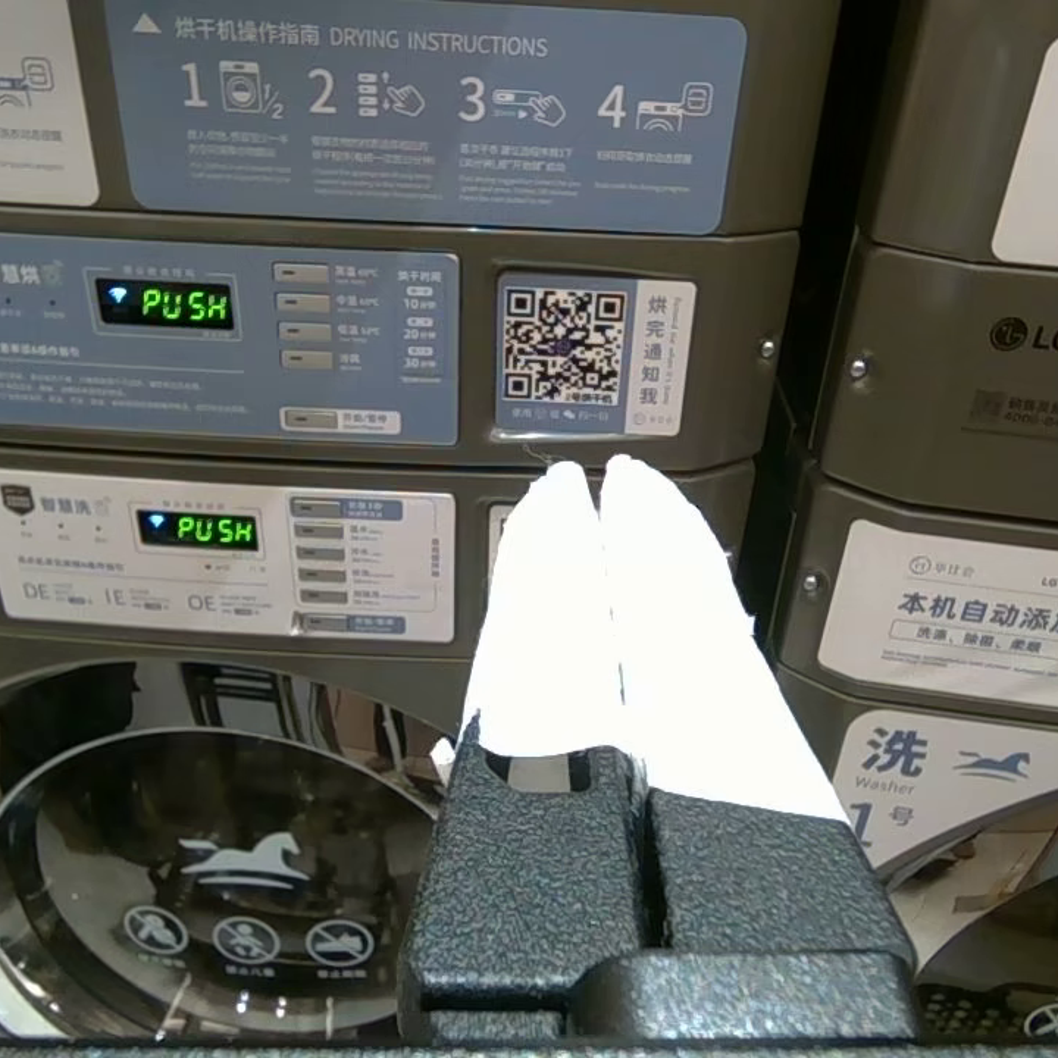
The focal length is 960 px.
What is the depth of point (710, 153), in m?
0.444
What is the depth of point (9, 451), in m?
0.533
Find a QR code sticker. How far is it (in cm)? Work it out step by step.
Position in the image: (563, 325)
Edges: (503, 342), (622, 349)
Size in the image = sqrt((622 - 503)^2 + (349 - 342)^2) = 119 px
Real size: about 6.2 cm
Depth = focal length * real size / size in the image = 960 * 6.2 / 119 = 50.0 cm
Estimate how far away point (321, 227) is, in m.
0.461
